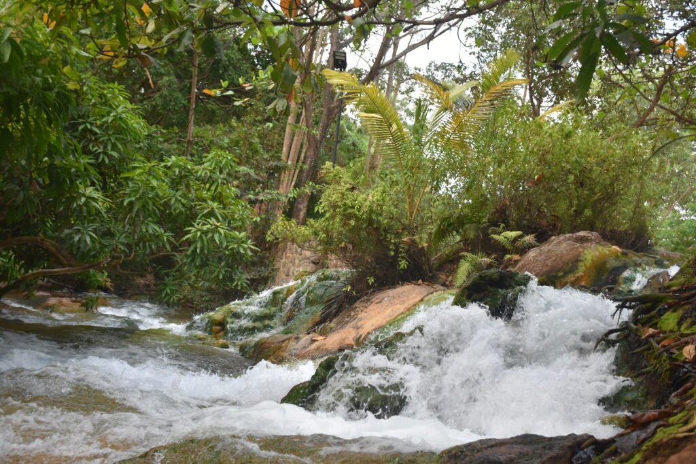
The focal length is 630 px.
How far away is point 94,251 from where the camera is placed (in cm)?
655

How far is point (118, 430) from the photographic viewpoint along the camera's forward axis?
4559 millimetres

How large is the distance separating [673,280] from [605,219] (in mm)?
4597

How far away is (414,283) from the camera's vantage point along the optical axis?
362 inches

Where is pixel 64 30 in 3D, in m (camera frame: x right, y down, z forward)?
(-2.13, -1.52, 4.72)

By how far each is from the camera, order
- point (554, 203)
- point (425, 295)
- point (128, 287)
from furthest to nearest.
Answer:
point (128, 287) → point (554, 203) → point (425, 295)

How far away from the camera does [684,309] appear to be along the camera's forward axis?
461 cm

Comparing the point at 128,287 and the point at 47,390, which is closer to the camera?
the point at 47,390

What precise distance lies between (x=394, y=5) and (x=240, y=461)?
10746mm

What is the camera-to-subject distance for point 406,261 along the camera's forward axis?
916 centimetres

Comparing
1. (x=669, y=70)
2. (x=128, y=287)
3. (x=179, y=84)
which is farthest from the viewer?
(x=179, y=84)

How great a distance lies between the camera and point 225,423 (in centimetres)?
487

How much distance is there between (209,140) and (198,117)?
7.48 metres

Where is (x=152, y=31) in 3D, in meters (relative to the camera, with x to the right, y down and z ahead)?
(-0.98, -1.01, 3.16)

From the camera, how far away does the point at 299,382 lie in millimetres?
7051

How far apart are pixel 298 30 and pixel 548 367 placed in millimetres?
12052

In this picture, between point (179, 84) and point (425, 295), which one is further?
point (179, 84)

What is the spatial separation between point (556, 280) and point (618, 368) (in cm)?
326

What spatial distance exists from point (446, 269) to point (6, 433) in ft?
23.5

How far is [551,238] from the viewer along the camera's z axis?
9.34 m

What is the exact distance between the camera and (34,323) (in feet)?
30.1

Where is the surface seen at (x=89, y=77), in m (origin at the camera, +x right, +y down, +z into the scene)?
(-2.70, -1.61, 6.54)

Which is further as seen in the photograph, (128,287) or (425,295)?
(128,287)
